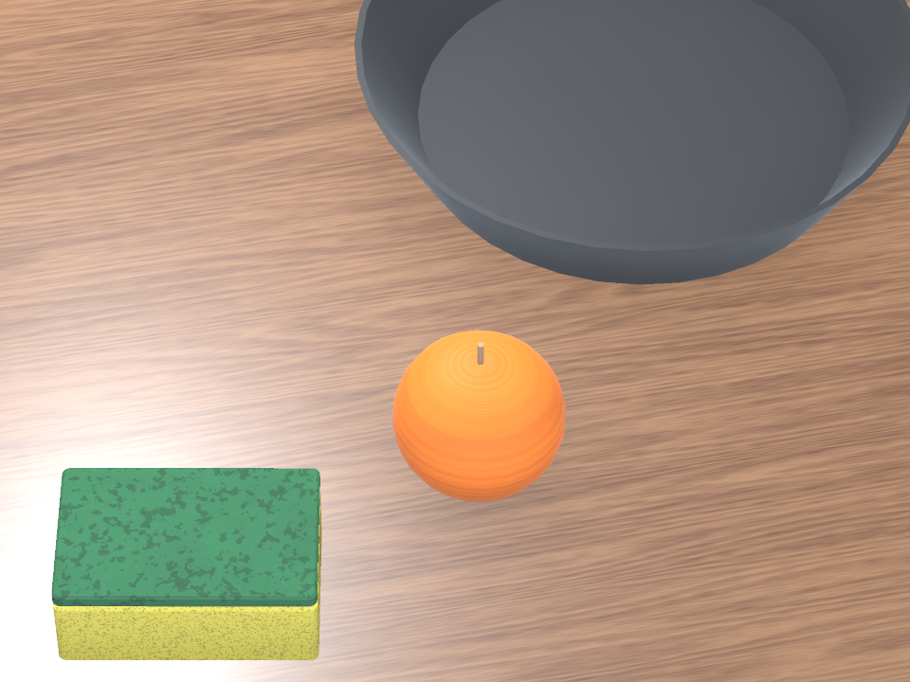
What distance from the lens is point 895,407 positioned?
4.684ft

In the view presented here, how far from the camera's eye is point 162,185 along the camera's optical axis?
150.9 centimetres

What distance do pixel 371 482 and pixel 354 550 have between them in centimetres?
3.5

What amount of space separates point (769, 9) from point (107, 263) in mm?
323

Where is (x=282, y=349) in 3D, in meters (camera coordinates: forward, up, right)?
(1.446, -0.004, -0.070)

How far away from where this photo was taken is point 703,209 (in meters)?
1.496

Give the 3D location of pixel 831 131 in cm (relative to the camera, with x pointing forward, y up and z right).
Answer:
(152.9, 9.0, 16.2)

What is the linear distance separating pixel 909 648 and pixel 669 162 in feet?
0.881

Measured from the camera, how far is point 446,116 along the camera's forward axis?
1533mm

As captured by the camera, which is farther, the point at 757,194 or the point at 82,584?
the point at 757,194

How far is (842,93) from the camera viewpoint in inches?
60.82

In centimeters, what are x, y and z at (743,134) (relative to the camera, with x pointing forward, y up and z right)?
(152.7, 8.8, 12.4)

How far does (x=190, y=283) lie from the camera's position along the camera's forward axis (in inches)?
57.88

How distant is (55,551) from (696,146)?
359 millimetres

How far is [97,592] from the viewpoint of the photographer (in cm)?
131.0

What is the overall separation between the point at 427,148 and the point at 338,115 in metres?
0.045

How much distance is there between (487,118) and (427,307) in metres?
0.110

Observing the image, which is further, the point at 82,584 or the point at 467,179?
the point at 467,179

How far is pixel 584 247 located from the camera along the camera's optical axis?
1428mm

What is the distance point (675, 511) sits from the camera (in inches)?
54.74
